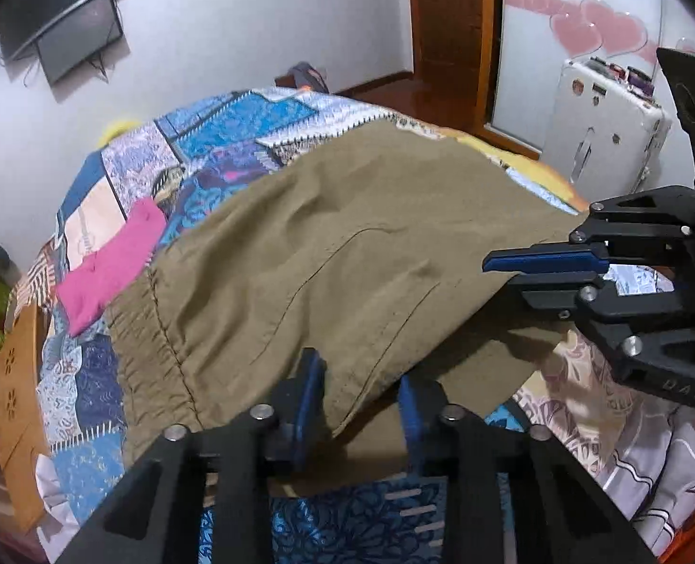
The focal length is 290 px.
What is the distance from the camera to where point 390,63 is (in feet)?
5.985

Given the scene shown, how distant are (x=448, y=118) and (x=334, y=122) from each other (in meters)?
1.448

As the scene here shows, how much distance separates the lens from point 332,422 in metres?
0.101

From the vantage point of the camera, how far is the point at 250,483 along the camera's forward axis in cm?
5.1

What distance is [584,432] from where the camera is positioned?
0.111 metres

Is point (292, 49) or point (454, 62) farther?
point (454, 62)

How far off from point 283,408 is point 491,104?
154.8 centimetres

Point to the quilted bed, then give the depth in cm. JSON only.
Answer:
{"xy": [241, 119], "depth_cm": 49.6}

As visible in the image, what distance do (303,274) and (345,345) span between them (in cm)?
4.9

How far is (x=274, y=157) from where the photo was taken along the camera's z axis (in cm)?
33.4

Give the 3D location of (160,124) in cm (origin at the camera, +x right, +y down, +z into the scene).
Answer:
(-48.0, -40.0, 55.4)

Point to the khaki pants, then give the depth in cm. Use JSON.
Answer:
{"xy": [316, 262], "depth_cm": 15.4}

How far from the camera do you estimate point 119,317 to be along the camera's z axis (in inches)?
6.30

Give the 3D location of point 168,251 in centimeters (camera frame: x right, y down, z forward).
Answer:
(-13.7, -2.3, 19.4)

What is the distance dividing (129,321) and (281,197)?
0.142 meters

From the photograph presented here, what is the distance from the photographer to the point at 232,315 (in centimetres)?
15.1

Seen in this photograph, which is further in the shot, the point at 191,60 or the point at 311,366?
the point at 191,60

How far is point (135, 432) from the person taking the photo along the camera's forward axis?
10.7cm

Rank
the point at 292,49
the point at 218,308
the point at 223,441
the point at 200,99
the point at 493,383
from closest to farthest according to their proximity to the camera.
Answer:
the point at 223,441, the point at 493,383, the point at 218,308, the point at 200,99, the point at 292,49
